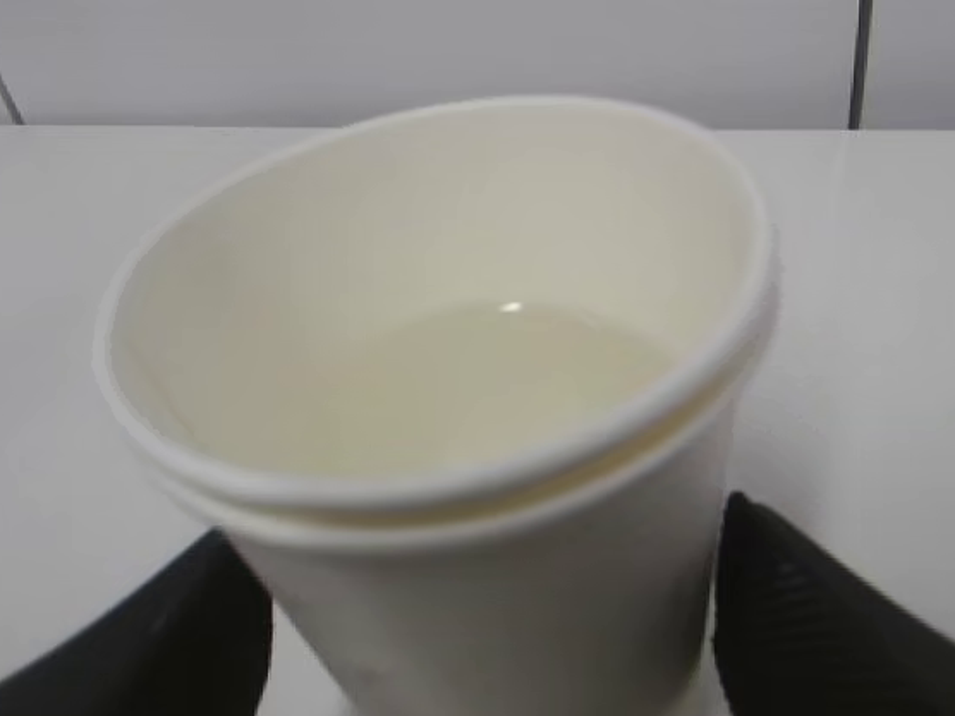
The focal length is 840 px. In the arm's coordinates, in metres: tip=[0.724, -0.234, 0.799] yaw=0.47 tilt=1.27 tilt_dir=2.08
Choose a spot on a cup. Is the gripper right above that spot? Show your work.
Cup: pixel (464, 514)
Spot straight below the gripper: (517, 680)
Gap right in the picture ≈ 0.002 m
Gap up in the picture ≈ -0.027 m (measured in the arm's xy plane; from this camera angle, the point appears above the landing spot)
Picture right, in the arm's axes = (cos(yaw), sin(yaw)) = (cos(0.47), sin(0.47)) = (0.892, 0.453)
Picture up, in the arm's axes = (-sin(yaw), cos(yaw)) = (-0.453, 0.892)
Move = gap right × picture right + gap up × picture up = 0.002 × (0.892, 0.453) + (-0.027) × (-0.453, 0.892) = (0.014, -0.023) m
New position = tip + move = (0.724, -0.234) + (0.014, -0.023) = (0.738, -0.257) m
Distance to move = √(0.014² + (-0.023)²) = 0.027 m
Lined up (within 0.02 m)? 0.027 ≥ 0.02, so no
